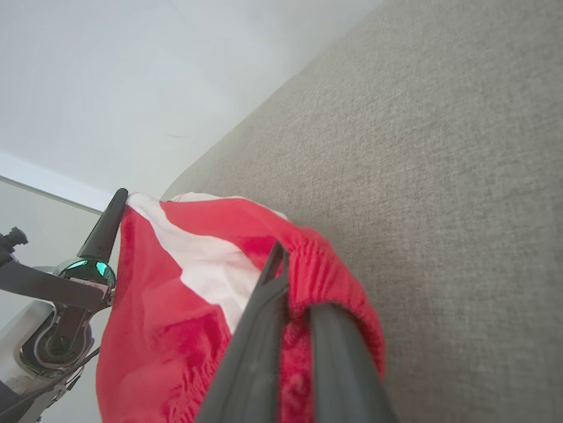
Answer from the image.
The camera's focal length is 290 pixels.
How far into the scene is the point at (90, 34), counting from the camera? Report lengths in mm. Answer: 467 mm
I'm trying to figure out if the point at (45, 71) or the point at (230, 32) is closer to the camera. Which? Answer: the point at (230, 32)
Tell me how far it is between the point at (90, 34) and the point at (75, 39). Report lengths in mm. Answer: 30 mm
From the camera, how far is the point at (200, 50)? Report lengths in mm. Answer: 478 mm
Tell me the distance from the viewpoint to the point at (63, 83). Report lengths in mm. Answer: 557 mm
